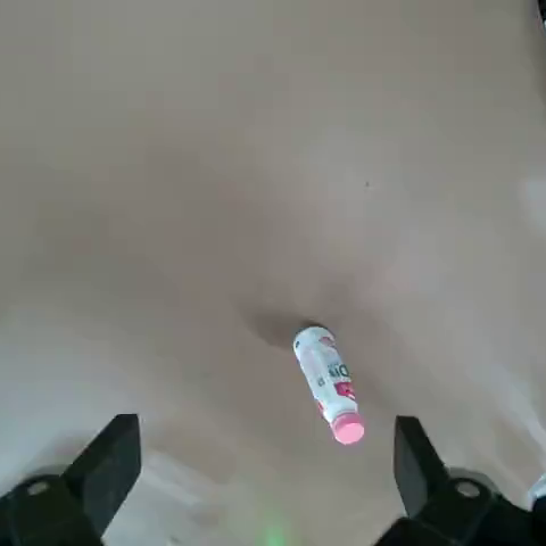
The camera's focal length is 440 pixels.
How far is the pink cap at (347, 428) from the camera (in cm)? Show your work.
Physical size ≈ 4.1 cm
Endpoints: (331, 428), (363, 428)
Size in the image = 363 − 331 = 32 px
Depth = focal length × physical size ÷ size in the image = 440 × 4.1 ÷ 32 = 56.4 cm
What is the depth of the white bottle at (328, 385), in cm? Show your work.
Physical size ≈ 5.8 cm
Endpoints: (312, 393), (349, 376)
Size in the image = √((349 − 312)² + (393 − 376)²) = 41 px
Depth = focal length × physical size ÷ size in the image = 440 × 5.8 ÷ 41 = 62.2 cm
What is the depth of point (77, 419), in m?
0.72
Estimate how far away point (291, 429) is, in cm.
84.1
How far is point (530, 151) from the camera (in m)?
0.65
